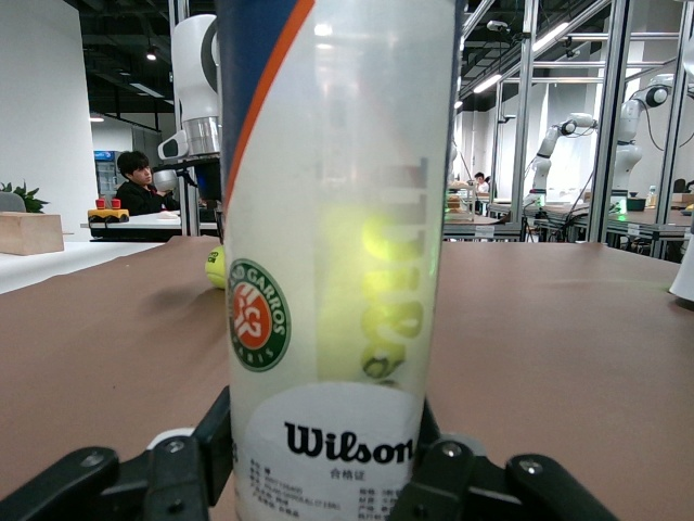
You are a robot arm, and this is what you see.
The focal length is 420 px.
### How distant is the tennis ball can near (338, 87) from the gripper fingertips? Use centimeters. A rough figure will do.
13 cm

